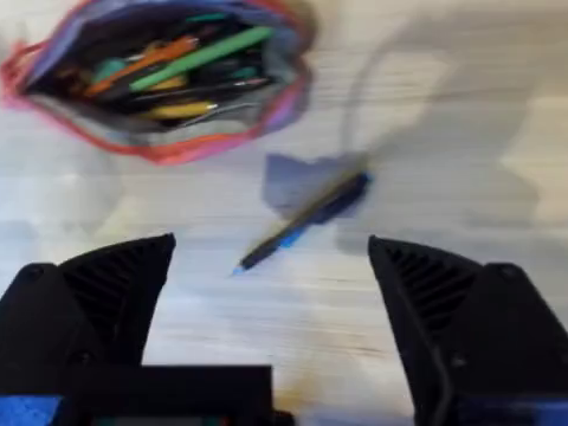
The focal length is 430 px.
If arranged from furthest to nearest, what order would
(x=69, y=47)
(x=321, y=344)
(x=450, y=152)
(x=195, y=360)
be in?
(x=195, y=360) > (x=321, y=344) > (x=450, y=152) > (x=69, y=47)

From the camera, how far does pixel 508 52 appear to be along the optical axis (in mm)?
280

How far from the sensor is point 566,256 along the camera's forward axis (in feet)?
1.007

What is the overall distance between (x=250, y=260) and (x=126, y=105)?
0.513 ft

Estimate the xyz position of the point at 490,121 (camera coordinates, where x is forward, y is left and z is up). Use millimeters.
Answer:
(294, -138, 61)

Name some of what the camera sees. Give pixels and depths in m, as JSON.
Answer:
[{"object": "black pen", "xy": [304, 221], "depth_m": 0.343}, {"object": "light green pen", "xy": [202, 58], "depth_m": 0.295}]

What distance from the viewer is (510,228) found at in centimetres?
31.1

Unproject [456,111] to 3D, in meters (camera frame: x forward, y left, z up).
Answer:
(0.298, -0.117, 0.069)

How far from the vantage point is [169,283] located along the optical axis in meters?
0.402

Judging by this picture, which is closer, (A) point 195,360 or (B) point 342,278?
(B) point 342,278

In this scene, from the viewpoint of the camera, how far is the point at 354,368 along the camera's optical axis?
0.377 m

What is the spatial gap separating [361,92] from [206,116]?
111 millimetres

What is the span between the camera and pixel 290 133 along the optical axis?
0.332 meters

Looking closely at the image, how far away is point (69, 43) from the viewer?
0.830 feet

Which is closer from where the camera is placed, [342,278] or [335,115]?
[335,115]

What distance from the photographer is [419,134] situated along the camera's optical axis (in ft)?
1.010

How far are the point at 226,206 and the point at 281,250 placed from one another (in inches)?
2.31

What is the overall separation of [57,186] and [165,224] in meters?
0.117
